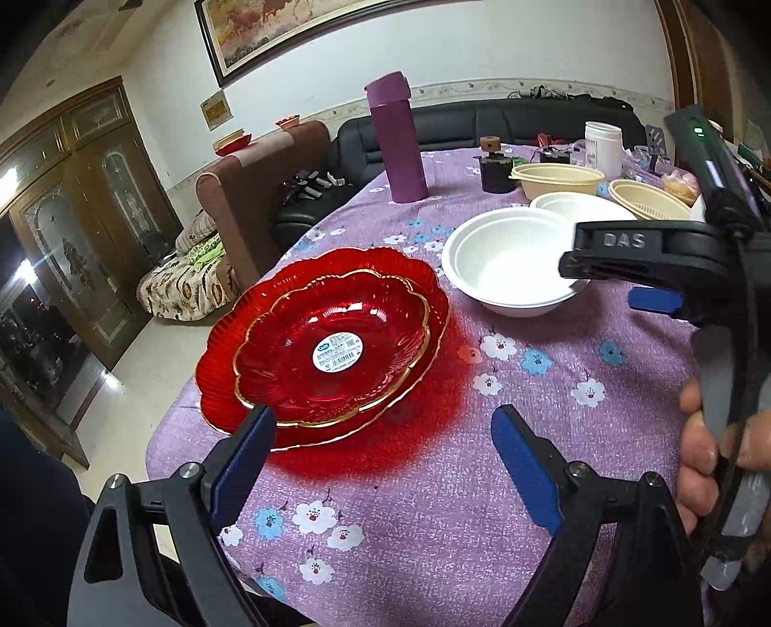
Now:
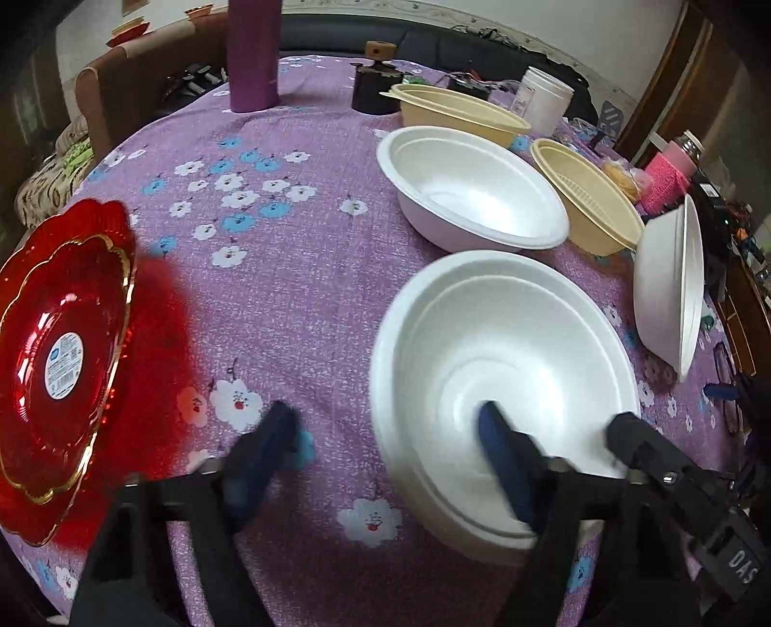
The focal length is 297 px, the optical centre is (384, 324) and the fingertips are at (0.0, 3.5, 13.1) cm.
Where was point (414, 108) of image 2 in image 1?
[530, 183]
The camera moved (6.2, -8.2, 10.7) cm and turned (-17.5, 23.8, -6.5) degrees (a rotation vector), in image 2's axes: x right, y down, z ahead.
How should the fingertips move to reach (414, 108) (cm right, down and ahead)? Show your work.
In image 1: (530, 183)
Lens distortion: too large to triangulate
Depth by eye ≈ 20.7 cm
Right of the camera ≈ 2.6 cm
Down from the camera ≈ -18.8 cm
From the fingertips = (right, down, depth) − fingertips = (2.6, -18.8, 20.7) − (0.0, 3.5, 13.1) = (2.6, -22.3, 7.6) cm
Would the fingertips close on that exact spot? no
